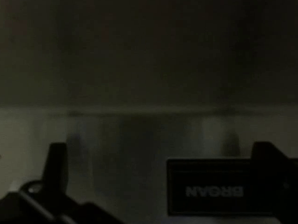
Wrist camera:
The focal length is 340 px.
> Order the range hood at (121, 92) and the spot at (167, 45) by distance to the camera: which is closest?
the spot at (167, 45)
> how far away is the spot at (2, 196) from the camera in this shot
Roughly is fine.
7 inches
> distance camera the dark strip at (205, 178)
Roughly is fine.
7 inches
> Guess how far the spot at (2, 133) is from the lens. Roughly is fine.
7 inches
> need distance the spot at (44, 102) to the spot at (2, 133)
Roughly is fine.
1 inch
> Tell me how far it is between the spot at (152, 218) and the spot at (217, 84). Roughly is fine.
3 inches
